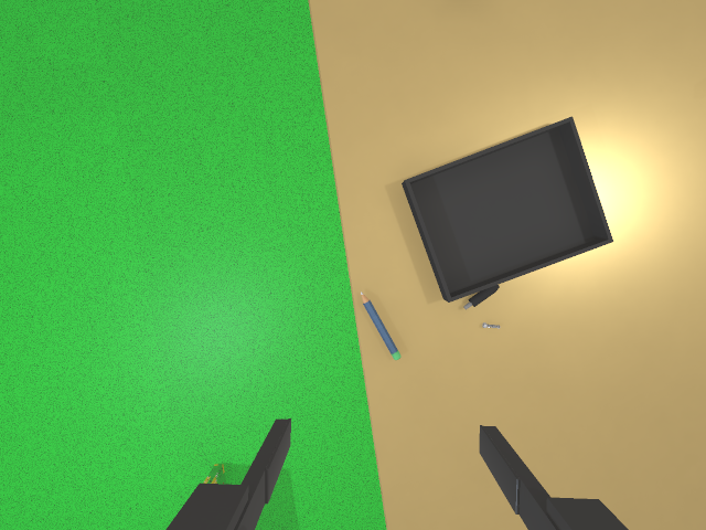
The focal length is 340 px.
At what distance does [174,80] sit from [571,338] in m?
1.554

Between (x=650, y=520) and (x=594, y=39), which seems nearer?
(x=594, y=39)

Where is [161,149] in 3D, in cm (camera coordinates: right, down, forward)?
(-75.6, -45.5, 135.0)

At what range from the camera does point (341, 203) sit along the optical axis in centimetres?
44.2

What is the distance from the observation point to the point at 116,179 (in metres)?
1.358

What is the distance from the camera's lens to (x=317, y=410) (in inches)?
55.67

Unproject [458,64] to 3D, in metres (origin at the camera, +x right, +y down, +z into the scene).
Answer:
(0.133, -0.252, 0.431)

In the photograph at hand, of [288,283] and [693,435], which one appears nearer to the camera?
[693,435]

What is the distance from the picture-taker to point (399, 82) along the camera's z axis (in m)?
0.432

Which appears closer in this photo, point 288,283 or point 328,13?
point 328,13

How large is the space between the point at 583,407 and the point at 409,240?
32.4cm

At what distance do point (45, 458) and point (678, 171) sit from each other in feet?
7.158

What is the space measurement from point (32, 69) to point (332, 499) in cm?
210.4

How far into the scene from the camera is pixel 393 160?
1.438 feet

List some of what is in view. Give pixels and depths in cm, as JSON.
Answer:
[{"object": "plug", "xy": [481, 296], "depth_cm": 43.7}, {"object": "pencil", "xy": [381, 327], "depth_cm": 44.2}, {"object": "tray", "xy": [507, 210], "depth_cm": 43.9}]

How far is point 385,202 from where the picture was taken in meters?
0.442

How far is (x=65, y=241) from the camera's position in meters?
1.374

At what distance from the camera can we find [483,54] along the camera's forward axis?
0.430 metres
